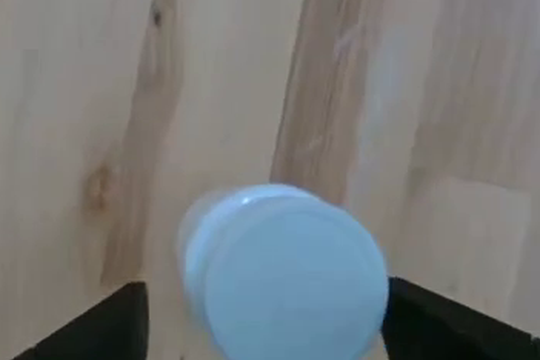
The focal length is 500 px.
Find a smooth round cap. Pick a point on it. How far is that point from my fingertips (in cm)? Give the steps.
Where the fingertips would meet: pixel (261, 295), depth ≈ 11.0 cm
Smooth round cap: pixel (294, 286), depth ≈ 8.8 cm
Ahead = object depth - fingertip depth = 8.8 - 11.0 = -2.2 cm
Right of the fingertips ≈ 0.4 cm
Down from the fingertips ≈ -0.5 cm
Distance = √(ahead² + right² + down²) = √((-2.2)² + 0.4² + (-0.5)²) = 2.3 cm
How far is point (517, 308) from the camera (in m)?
0.19
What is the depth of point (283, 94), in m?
0.17
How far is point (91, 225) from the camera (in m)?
0.16
